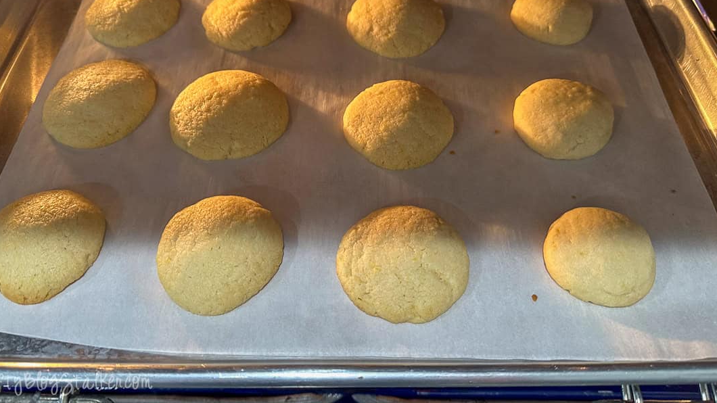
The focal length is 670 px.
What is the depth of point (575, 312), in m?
0.327
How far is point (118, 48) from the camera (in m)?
0.444
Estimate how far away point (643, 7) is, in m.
0.452
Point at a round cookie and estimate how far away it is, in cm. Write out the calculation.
Pixel: (402, 264)
Endpoints: (335, 256), (467, 272)
Span in the image = sqrt((467 - 335)^2 + (272 - 256)^2) = 133 px
Actual span ≈ 6.6 cm
Depth = focal length * actual span / span in the image = 670 * 6.6 / 133 = 33.2 cm
